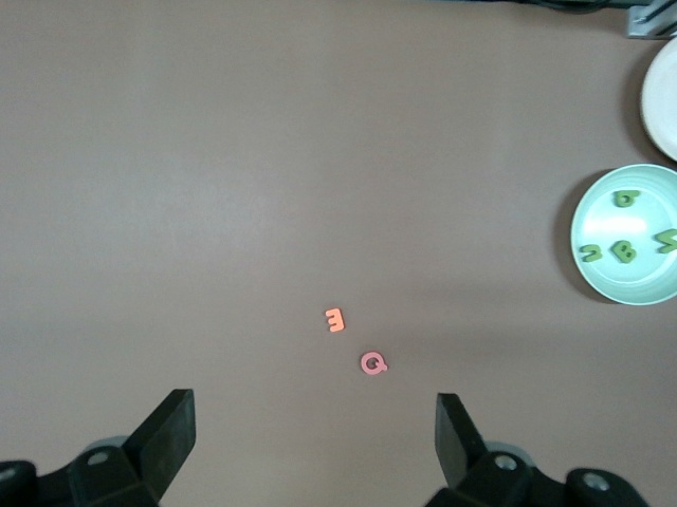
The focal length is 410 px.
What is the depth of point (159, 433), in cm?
12.2
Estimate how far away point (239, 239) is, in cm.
59.0
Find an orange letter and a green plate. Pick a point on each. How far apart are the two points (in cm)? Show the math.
Orange letter: pixel (334, 319), depth: about 59.5 cm
Green plate: pixel (624, 226), depth: about 59.3 cm
Offset across the image: about 44.4 cm
Depth offset = 59.5 - 59.3 = 0.2 cm
Straight-line distance = sqrt(offset across the image^2 + depth offset^2) = sqrt(44.4^2 + 0.2^2) = 44.4 cm
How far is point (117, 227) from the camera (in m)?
0.587
